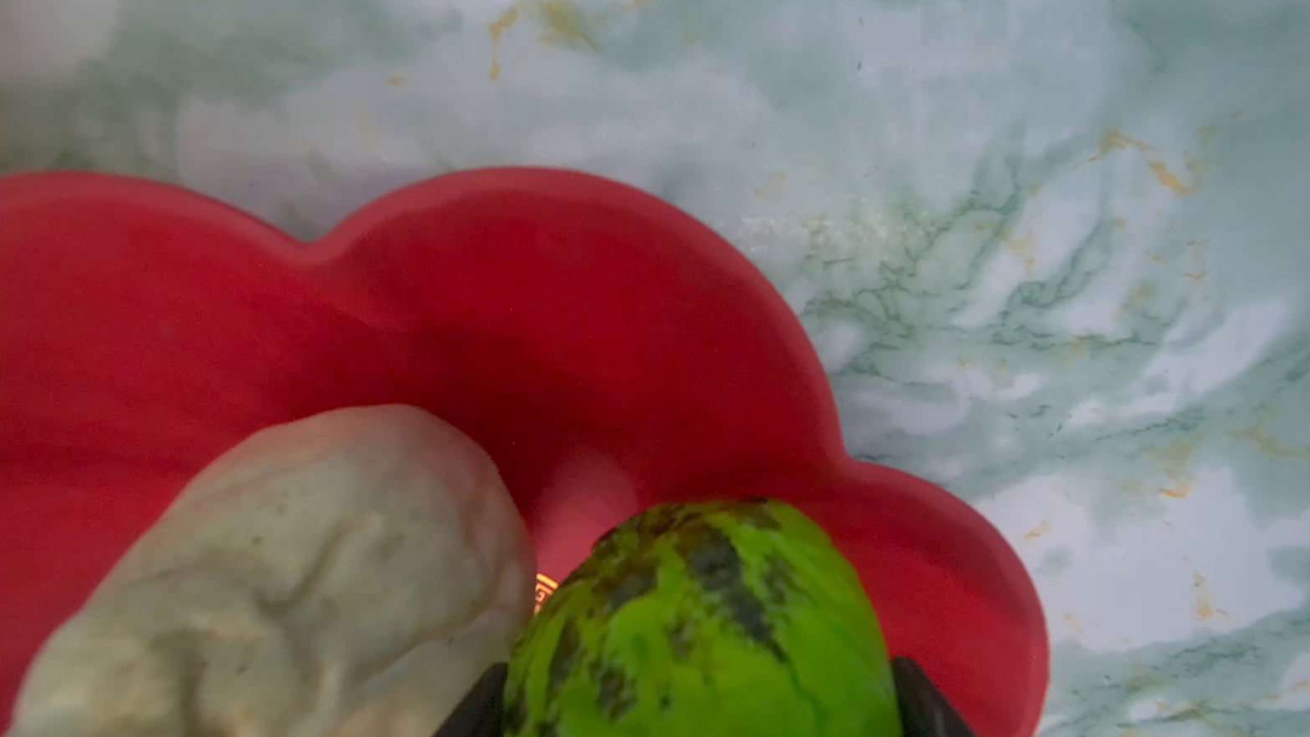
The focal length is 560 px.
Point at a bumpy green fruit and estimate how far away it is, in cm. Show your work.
Location: (728, 589)
Endpoints: (505, 693), (894, 693)
Apparent span = 894 − 505 = 389 px
Real span ≈ 5.2 cm
Distance = focal length × real span ÷ apparent span = 560 × 5.2 ÷ 389 = 7.5 cm
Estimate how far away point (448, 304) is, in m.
0.099
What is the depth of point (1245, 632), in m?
0.171
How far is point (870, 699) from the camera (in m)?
0.072
